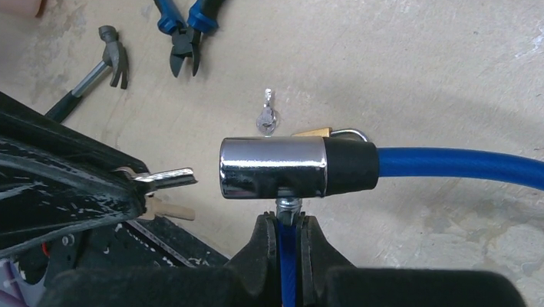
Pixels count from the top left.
Q: the depth at the spot at (29, 158) in mm?
A: about 116 millimetres
Q: Say which is more distant from the camera: the spot at (136, 22) or the spot at (251, 178).
A: the spot at (136, 22)
Q: Where along the depth axis is the spot at (42, 220), counting from the camera in mm?
A: about 130 millimetres
Q: Does the spot at (280, 181) appear deeper in the image than the spot at (118, 230)? Reply YES or NO.
A: NO
